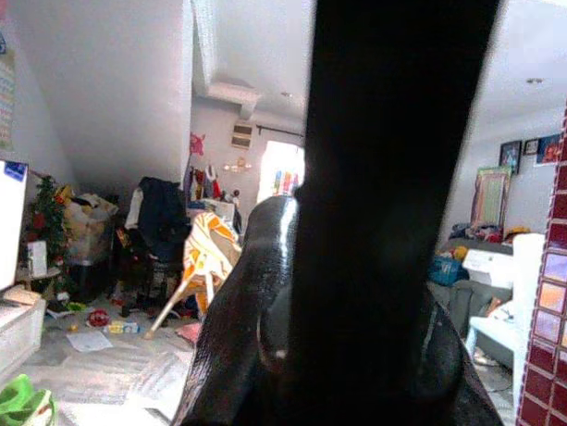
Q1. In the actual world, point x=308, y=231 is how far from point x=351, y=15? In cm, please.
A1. Looks like 3.3cm.

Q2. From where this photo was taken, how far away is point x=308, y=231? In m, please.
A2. I'd say 0.061m.

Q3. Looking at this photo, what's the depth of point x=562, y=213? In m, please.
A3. It's roughly 0.611m from the lens.

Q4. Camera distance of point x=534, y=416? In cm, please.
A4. It's roughly 60.6cm from the lens.

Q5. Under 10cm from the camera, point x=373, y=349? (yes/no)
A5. Yes

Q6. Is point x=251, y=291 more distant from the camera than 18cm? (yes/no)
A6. No

